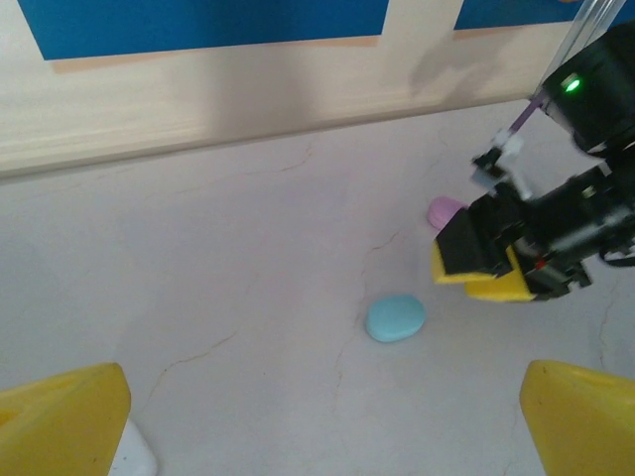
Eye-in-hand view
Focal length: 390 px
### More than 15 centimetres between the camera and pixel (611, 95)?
yes

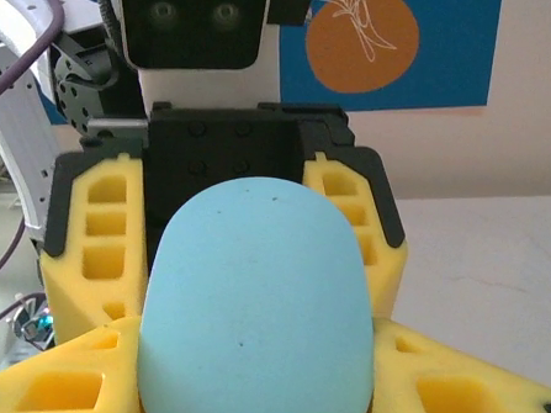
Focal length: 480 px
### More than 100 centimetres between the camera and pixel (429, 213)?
no

